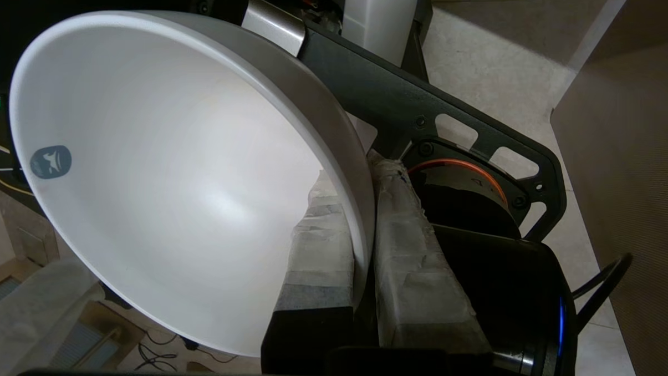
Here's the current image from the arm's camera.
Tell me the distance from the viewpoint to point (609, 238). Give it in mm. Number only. 324
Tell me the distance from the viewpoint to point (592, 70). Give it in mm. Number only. 494
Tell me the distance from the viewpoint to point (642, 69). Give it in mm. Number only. 376
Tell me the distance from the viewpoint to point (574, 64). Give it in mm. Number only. 568
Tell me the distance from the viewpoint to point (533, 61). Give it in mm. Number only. 589
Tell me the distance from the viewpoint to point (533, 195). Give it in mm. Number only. 275
